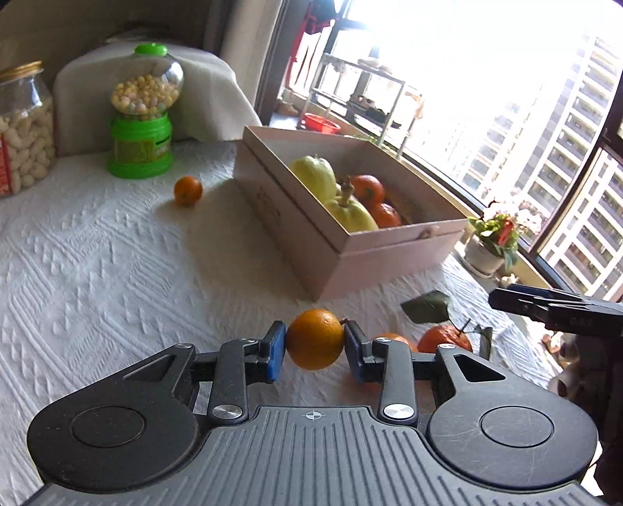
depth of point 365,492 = 4 centimeters
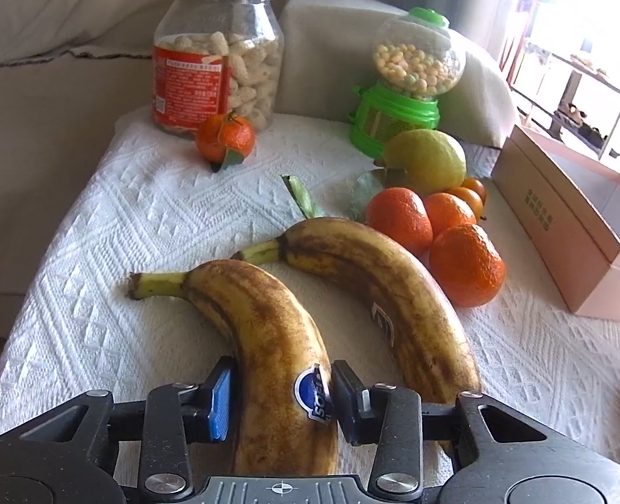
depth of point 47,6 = 68 centimeters
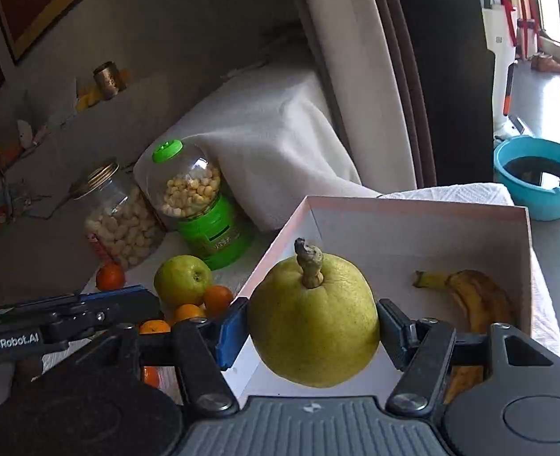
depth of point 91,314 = 16 centimeters
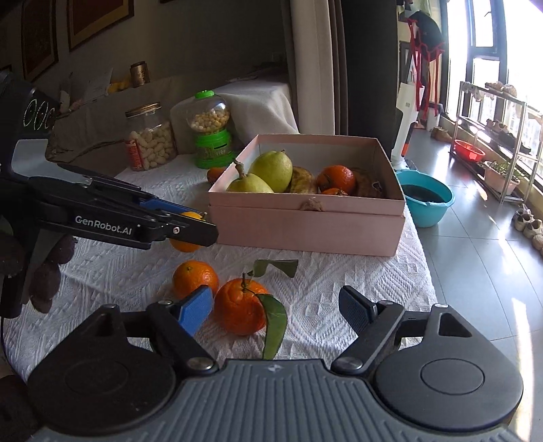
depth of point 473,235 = 105 centimeters
